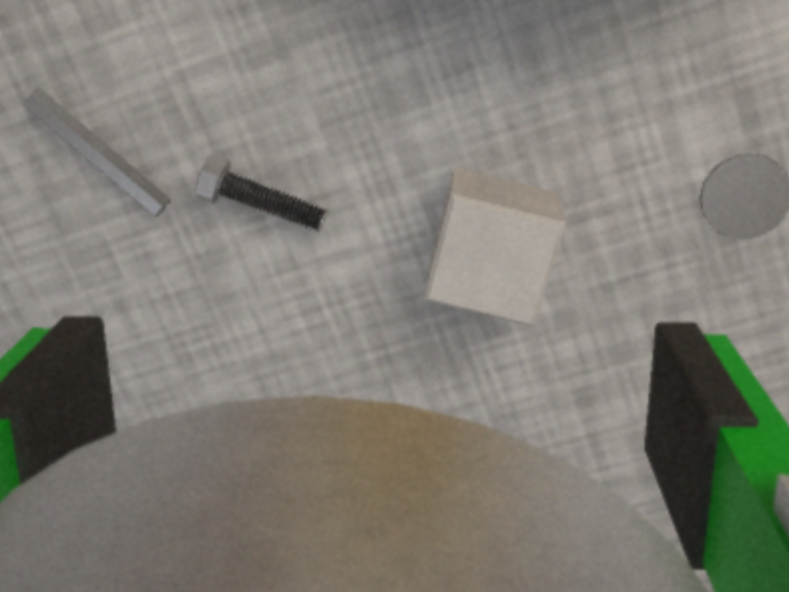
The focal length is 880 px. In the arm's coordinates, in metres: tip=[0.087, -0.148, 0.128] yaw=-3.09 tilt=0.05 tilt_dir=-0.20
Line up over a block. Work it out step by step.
Block: at (494, 247)
Where the gripper would land: (422, 204)
Error right in the image ~ 0.021 m
Error up in the image ~ -0.002 m
Image right, in the arm's axes = (cos(yaw), sin(yaw)) = (cos(-3.09), sin(-3.09)) = (-0.999, -0.052)
Image up, in the arm's axes = (-sin(yaw), cos(yaw)) = (0.052, -0.999)
Move = error right * image right + error up * image up = 0.021 * (-0.999, -0.052) + (-0.002) * (0.052, -0.999) = (-0.021, 0.001) m
Goal = tip + move = (0.087, -0.148) + (-0.021, 0.001) = (0.066, -0.147) m
Length of the move = sqrt((-0.021)**2 + 0.001**2) = 0.021 m
Lined up before moving (within 0.02 m)? 0.021 >= 0.02, so no
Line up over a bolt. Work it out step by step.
Bolt: at (253, 193)
Where the gripper would land: (422, 204)
Error right in the image ~ -0.047 m
Error up in the image ~ 0.004 m
Image right, in the arm's axes = (cos(yaw), sin(yaw)) = (cos(-3.09), sin(-3.09)) = (-0.999, -0.052)
Image up, in the arm's axes = (-sin(yaw), cos(yaw)) = (0.052, -0.999)
Move = error right * image right + error up * image up = -0.047 * (-0.999, -0.052) + 0.004 * (0.052, -0.999) = (0.047, -0.002) m
Goal = tip + move = (0.087, -0.148) + (0.047, -0.002) = (0.134, -0.150) m
Length of the move = sqrt(0.047**2 + (-0.002)**2) = 0.047 m
Lined up before moving (within 0.02 m)? 0.047 >= 0.02, so no
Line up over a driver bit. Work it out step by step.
Driver bit: at (97, 151)
Where the gripper would land: (422, 204)
Error right in the image ~ -0.091 m
Error up in the image ~ 0.015 m
Image right, in the arm's axes = (cos(yaw), sin(yaw)) = (cos(-3.09), sin(-3.09)) = (-0.999, -0.052)
Image up, in the arm's axes = (-sin(yaw), cos(yaw)) = (0.052, -0.999)
Move = error right * image right + error up * image up = -0.091 * (-0.999, -0.052) + 0.015 * (0.052, -0.999) = (0.092, -0.010) m
Goal = tip + move = (0.087, -0.148) + (0.092, -0.010) = (0.179, -0.158) m
Length of the move = sqrt(0.092**2 + (-0.010)**2) = 0.093 m
Lined up before moving (within 0.02 m)? 0.093 >= 0.02, so no
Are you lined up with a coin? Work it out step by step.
Coin: at (745, 195)
Where the gripper would land: (422, 204)
Error right in the image ~ 0.091 m
Error up in the image ~ 0.005 m
Image right, in the arm's axes = (cos(yaw), sin(yaw)) = (cos(-3.09), sin(-3.09)) = (-0.999, -0.052)
Image up, in the arm's axes = (-sin(yaw), cos(yaw)) = (0.052, -0.999)
Move = error right * image right + error up * image up = 0.091 * (-0.999, -0.052) + 0.005 * (0.052, -0.999) = (-0.091, -0.010) m
Goal = tip + move = (0.087, -0.148) + (-0.091, -0.010) = (-0.004, -0.158) m
Length of the move = sqrt((-0.091)**2 + (-0.010)**2) = 0.092 m
Lined up (within 0.02 m)? 0.092 >= 0.02, so no
